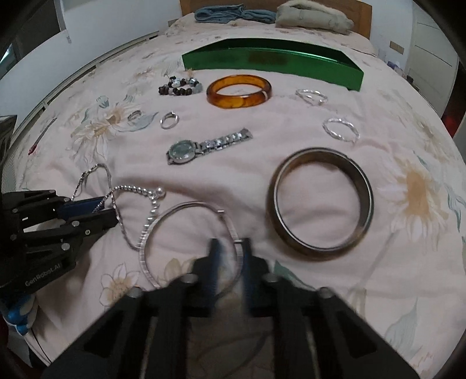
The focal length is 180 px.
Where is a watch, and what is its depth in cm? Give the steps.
Position in the image: (185, 150)
Edge pixels: (166, 157), (246, 128)
Span in the image = √((246 − 166)² + (157 − 128)²) = 85 px
Physical span ≈ 7.0 cm
Depth = focal length × physical span ÷ span in the image = 180 × 7.0 ÷ 85 = 14.8 cm
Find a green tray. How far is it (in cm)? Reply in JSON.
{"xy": [329, 65], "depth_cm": 17.4}
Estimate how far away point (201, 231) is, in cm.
10.5
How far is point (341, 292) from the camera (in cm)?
7.4
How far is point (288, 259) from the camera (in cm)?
9.0
